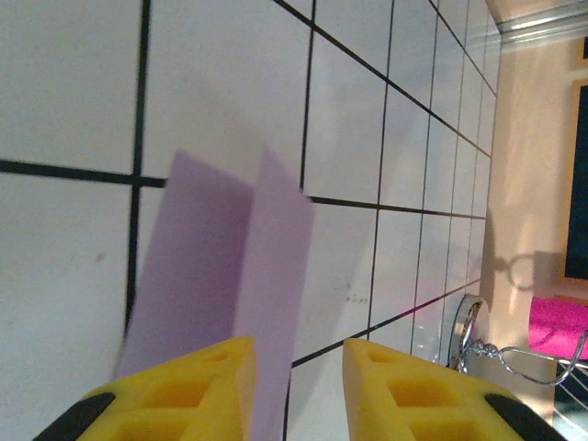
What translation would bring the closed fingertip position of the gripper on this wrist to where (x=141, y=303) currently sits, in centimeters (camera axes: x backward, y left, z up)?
(-4.7, 6.0, 0.3)

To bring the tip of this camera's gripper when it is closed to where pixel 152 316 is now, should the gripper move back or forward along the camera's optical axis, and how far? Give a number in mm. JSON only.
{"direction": "forward", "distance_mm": 51}

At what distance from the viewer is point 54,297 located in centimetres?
11.7

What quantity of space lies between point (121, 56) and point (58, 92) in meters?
0.026

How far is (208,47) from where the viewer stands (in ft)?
0.510

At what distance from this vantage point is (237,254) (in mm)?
178

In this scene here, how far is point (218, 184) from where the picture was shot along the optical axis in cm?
16.5

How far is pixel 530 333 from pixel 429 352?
21.6 centimetres

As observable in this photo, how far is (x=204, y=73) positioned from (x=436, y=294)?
37.5 cm

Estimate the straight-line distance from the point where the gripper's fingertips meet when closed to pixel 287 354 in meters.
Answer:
0.128

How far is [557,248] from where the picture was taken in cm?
59.4

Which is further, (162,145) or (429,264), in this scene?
(429,264)

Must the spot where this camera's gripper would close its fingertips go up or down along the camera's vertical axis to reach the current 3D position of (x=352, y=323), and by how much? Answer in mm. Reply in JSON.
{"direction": "down", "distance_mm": 42}

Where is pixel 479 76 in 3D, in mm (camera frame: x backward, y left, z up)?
(-504, -261, 204)

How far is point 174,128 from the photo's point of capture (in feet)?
0.478

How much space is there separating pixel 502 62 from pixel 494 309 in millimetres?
442

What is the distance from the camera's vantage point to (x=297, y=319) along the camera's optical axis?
21.9 cm

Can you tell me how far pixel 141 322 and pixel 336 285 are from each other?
14.1cm

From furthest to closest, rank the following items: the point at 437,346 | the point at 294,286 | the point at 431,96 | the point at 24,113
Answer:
the point at 437,346
the point at 431,96
the point at 294,286
the point at 24,113

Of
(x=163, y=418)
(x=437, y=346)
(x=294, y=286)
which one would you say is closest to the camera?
(x=163, y=418)

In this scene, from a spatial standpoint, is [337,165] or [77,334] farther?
[337,165]

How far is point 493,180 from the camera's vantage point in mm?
648

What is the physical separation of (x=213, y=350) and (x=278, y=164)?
129 millimetres

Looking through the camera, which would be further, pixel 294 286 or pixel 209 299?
pixel 294 286

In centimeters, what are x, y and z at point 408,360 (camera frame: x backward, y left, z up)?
(-7.6, -2.4, -2.9)

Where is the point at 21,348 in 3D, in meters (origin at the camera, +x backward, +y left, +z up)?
(-0.111, 0.084, -0.039)

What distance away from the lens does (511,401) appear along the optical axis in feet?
0.203
